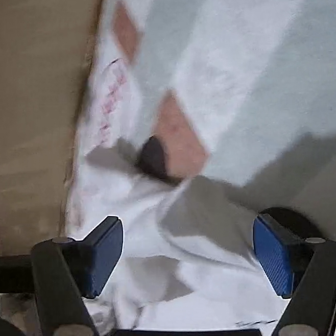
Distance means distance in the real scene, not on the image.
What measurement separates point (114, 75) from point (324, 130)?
0.271 m

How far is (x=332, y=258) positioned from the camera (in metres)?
0.086

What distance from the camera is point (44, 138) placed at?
0.543m

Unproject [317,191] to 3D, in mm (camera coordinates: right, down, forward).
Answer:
(65, 11, 158)

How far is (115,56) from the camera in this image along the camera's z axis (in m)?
0.371

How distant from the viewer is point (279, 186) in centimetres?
18.2

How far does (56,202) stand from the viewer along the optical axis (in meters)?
0.704

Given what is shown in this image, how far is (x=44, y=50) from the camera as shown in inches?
16.44

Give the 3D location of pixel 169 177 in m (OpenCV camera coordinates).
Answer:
(0.001, 0.007, 0.299)

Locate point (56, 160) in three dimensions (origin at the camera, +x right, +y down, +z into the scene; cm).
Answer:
(-17.9, -1.0, 59.7)

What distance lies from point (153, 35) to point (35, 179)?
1.362 ft

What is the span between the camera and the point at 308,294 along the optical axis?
0.072 metres

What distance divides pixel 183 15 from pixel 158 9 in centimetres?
4.4

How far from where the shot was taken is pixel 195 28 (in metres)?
0.229

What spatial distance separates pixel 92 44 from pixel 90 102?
84 millimetres

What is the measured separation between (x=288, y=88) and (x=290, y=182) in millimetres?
44

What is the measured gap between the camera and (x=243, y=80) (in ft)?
0.636
